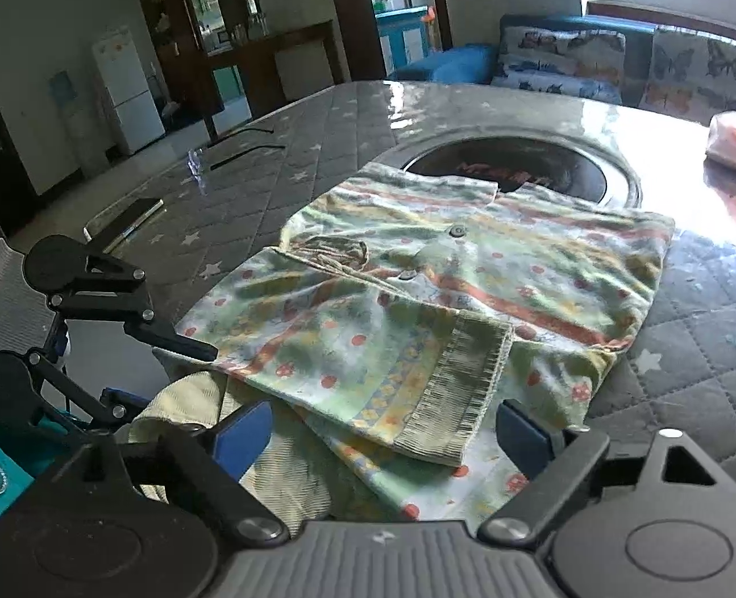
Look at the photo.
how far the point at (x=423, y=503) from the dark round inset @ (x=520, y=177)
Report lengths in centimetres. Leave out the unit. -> 35.6
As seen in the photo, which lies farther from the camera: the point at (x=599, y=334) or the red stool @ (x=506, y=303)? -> Red stool not visible.
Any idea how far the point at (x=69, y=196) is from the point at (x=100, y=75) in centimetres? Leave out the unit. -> 133.5
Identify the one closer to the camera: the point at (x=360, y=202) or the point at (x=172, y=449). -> point at (x=172, y=449)
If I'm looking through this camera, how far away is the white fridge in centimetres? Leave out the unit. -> 358.8
